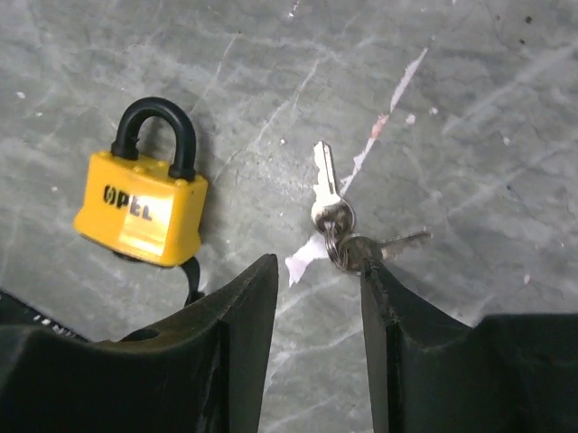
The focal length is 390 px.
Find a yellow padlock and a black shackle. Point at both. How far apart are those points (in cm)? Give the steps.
Yellow padlock: pixel (140, 214), depth ≈ 15.4 cm
Black shackle: pixel (151, 107), depth ≈ 15.3 cm
Difference across the image ≈ 4.2 cm
Depth difference = 15.4 - 15.3 = 0.1 cm
Distance = √(difference across the image² + depth difference²) = √(4.2² + 0.1²) = 4.2 cm
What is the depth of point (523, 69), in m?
0.136
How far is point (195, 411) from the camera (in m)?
0.063
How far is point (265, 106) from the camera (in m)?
0.158
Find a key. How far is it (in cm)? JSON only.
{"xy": [358, 248], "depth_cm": 16.9}
